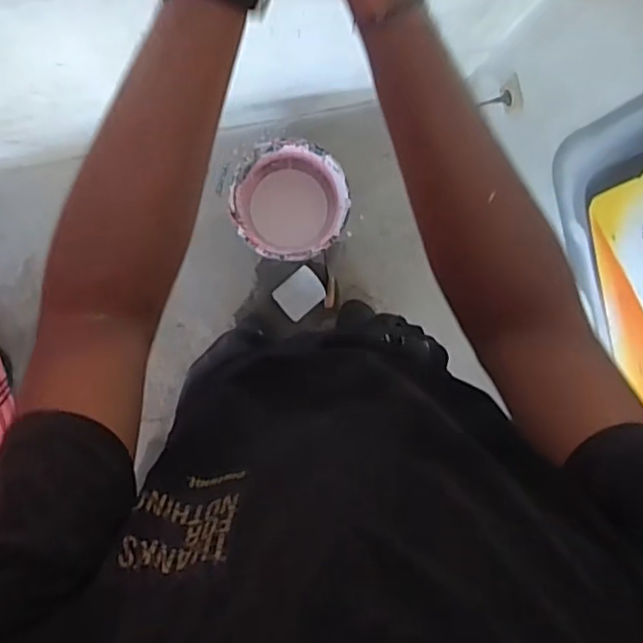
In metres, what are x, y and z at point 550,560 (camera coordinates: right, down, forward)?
(0.102, 0.106, 0.272)

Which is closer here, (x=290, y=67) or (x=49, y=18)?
(x=49, y=18)

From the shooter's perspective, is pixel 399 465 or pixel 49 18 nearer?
pixel 399 465

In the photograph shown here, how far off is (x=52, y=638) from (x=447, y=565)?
16.9cm

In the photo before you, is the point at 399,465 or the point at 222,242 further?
the point at 222,242

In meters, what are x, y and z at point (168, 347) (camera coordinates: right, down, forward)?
(-0.416, 0.069, 1.590)

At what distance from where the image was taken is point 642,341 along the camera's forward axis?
111.1 cm

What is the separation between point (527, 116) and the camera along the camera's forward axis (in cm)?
127.0

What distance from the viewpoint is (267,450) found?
1.193 feet

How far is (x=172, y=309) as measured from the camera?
157.3 cm

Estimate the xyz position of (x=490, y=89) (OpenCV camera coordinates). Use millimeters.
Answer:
(405, -556, 1402)

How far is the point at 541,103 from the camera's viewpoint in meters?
1.191

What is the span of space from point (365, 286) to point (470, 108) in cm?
123.0

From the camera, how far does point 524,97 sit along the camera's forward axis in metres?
1.245

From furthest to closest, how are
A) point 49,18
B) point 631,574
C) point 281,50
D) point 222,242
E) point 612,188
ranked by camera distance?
point 222,242 > point 281,50 > point 612,188 > point 49,18 > point 631,574

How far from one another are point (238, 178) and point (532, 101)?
2.174 feet

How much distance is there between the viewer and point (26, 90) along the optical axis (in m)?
1.010

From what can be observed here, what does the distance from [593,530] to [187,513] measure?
0.662ft

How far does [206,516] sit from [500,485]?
15.6 centimetres

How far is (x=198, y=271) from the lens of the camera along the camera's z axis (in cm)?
156.8

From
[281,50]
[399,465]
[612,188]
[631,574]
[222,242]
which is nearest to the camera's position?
[631,574]

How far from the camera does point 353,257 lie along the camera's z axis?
1.598m

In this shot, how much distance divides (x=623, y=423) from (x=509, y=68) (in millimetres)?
1176
